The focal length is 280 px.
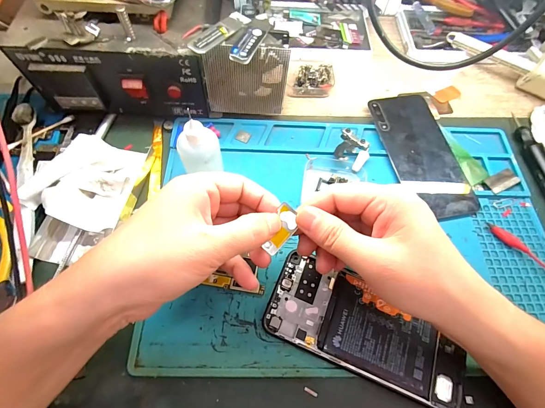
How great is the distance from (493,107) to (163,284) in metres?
0.424

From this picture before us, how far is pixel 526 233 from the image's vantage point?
0.927 ft

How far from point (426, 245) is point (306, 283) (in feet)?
0.369

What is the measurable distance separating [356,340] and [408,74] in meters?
0.336

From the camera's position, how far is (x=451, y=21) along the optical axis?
1.350ft

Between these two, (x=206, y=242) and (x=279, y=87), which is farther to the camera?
(x=279, y=87)

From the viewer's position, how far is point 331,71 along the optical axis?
35.3cm

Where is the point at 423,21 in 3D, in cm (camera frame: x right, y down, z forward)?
(21.2, -25.6, 39.8)

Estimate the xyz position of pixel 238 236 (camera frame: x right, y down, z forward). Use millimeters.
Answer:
(-20, 19, 168)

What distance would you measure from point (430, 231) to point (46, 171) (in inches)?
13.03

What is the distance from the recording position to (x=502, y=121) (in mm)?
343

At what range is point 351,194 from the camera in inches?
7.45

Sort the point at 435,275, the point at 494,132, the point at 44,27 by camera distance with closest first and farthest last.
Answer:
the point at 435,275
the point at 44,27
the point at 494,132

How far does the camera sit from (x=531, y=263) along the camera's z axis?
10.57 inches

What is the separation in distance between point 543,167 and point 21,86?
0.567m

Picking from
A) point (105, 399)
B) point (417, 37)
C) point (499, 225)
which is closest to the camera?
point (105, 399)

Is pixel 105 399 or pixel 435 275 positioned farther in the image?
pixel 105 399

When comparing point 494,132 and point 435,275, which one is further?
point 494,132

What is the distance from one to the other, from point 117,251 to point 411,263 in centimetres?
16.0

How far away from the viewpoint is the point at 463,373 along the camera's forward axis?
0.717ft

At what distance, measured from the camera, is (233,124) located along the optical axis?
12.47 inches

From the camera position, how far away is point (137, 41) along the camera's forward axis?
0.246 meters

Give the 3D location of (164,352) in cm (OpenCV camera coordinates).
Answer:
(-8.5, 11.7, 22.2)
